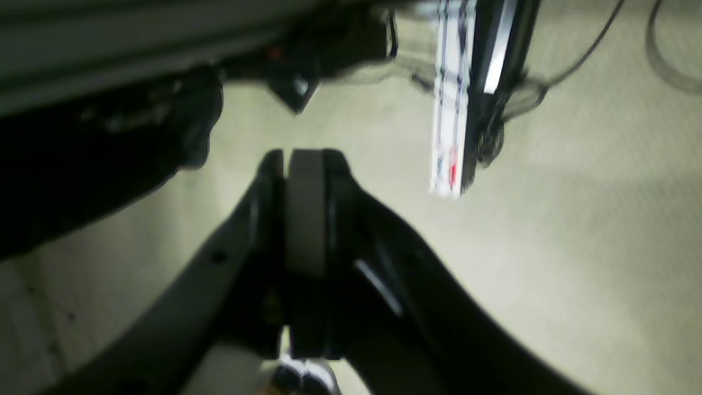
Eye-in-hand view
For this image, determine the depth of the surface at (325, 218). roughly 9.6 cm
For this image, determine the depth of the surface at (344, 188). roughly 9.9 cm
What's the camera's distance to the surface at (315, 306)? roughly 9.6 cm
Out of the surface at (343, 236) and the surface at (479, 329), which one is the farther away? the surface at (343, 236)
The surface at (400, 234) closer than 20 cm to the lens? yes
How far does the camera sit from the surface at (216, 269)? roughly 7.8 cm
